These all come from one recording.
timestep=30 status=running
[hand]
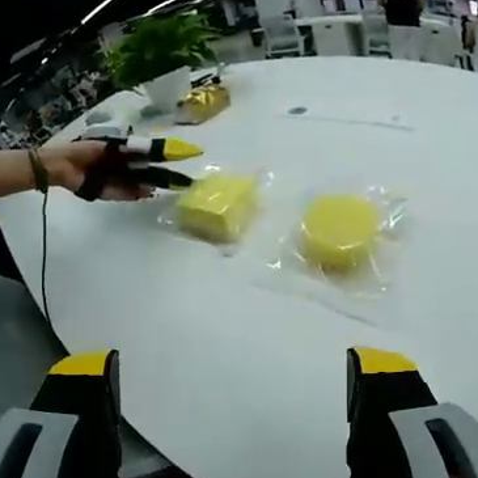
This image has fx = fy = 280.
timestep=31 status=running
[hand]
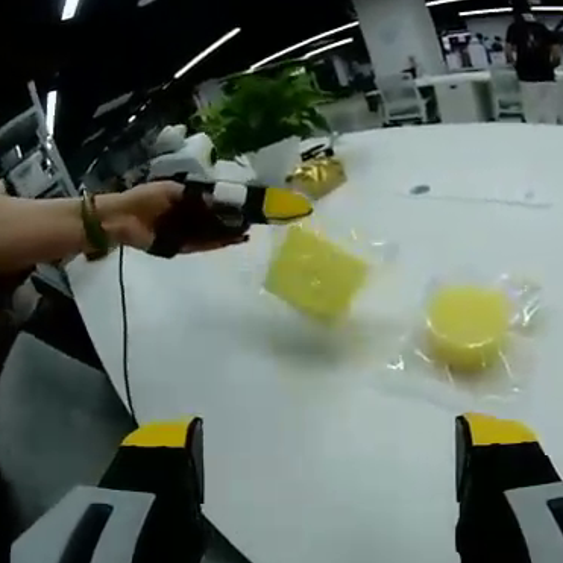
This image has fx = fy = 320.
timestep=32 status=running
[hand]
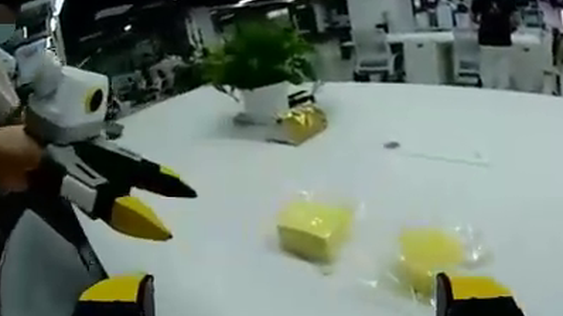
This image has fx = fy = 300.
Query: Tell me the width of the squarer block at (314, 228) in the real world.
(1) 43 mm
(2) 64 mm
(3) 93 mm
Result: 3
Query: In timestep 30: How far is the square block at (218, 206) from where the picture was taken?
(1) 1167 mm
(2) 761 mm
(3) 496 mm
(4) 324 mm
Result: 4
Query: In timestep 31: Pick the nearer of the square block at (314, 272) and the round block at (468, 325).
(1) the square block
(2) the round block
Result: 2
